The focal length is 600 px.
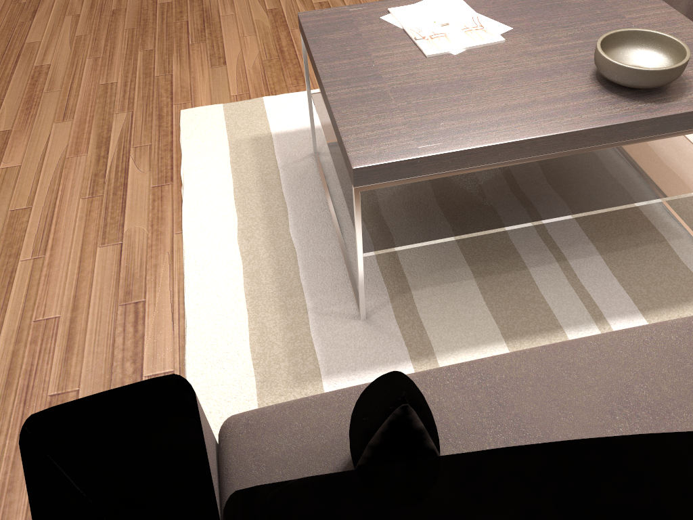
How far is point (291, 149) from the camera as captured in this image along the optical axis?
236 cm

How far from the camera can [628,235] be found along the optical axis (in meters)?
1.93

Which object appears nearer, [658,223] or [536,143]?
[536,143]

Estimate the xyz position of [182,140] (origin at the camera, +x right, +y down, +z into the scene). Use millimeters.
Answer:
(-669, -487, 2446)

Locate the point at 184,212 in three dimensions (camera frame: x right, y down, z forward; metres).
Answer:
(-0.58, -0.17, 2.13)

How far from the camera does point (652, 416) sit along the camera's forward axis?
888mm

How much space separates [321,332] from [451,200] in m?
0.53

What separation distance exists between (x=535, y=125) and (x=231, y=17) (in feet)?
7.66

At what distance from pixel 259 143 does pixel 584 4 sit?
1.26 m

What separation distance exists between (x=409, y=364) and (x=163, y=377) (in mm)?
891

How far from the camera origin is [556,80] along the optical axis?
157 centimetres

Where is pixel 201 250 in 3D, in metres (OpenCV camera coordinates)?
(-0.48, -0.03, 1.99)

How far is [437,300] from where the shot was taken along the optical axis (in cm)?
179

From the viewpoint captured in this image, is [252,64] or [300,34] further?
[252,64]

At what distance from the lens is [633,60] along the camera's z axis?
1589mm

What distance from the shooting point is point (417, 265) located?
6.21 feet

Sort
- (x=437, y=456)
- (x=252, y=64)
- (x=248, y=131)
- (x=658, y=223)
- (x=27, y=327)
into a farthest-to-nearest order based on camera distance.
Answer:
(x=252, y=64) → (x=248, y=131) → (x=658, y=223) → (x=27, y=327) → (x=437, y=456)

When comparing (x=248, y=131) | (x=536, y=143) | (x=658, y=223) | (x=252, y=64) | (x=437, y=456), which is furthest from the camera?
(x=252, y=64)

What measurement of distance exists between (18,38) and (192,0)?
37.5 inches

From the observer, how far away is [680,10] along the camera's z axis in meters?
2.63

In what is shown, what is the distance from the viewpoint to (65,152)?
96.3 inches

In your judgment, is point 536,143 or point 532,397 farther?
point 536,143

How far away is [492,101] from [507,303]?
1.95 ft
